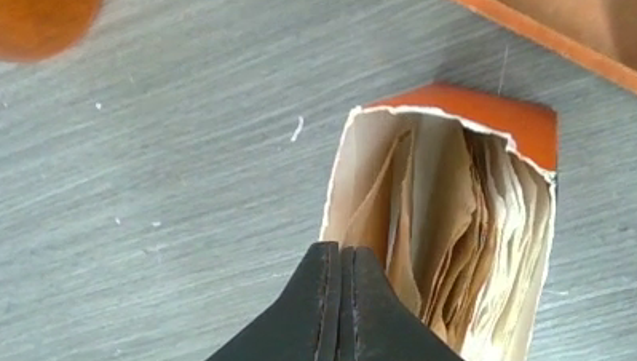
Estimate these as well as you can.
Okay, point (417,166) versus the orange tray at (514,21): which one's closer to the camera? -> point (417,166)
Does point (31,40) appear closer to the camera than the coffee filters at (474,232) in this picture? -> No.
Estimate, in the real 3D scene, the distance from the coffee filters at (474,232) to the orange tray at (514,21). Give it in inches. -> 3.4
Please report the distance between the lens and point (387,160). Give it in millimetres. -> 188
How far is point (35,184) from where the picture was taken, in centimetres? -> 36.1
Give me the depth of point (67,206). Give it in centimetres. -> 35.8
